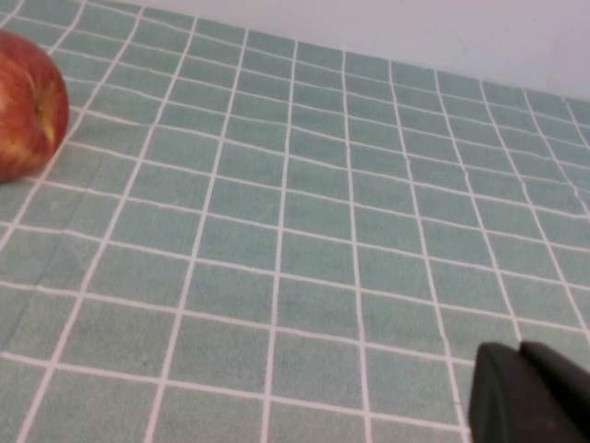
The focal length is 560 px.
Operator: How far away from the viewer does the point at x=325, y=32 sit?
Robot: I'd estimate 21.9in.
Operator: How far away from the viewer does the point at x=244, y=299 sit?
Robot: I'd estimate 12.4in.
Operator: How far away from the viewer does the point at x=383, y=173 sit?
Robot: I'd estimate 17.0in.
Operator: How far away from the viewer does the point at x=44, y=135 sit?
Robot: I'd estimate 12.8in.
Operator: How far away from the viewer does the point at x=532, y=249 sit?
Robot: I'd estimate 15.9in.
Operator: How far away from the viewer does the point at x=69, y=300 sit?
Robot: I'd estimate 11.4in.
